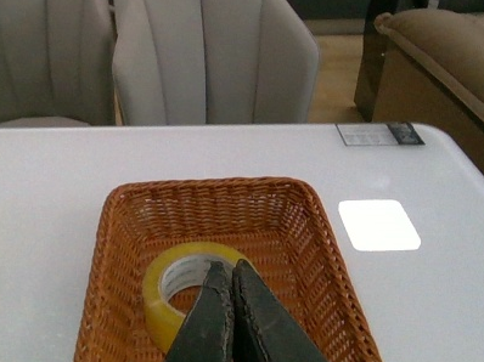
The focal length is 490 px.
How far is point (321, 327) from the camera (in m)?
0.45
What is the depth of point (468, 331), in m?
0.50
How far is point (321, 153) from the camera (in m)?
0.78
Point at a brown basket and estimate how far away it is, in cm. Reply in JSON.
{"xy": [270, 218], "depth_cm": 58.7}
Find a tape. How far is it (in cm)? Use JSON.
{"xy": [181, 266], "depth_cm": 47.9}
